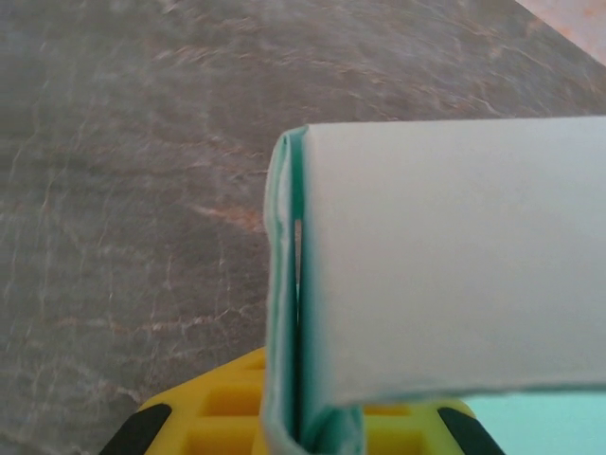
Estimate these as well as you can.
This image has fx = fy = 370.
Is it more than 200 mm from the camera to pixel (435, 32)?
=> Yes
Is it more than 530 mm from the camera to pixel (383, 93)?
=> No
Is it more than 30 mm from the camera to pixel (462, 262)?
=> Yes
Is it more than 60 mm from the camera to pixel (39, 210)?
=> Yes
Is it more than 200 mm from the camera to pixel (517, 86)?
=> Yes
Is it more than 230 mm from the camera to pixel (174, 146)?
=> No
What's the distance from my viewpoint to pixel (154, 280)?
=> Around 153 mm
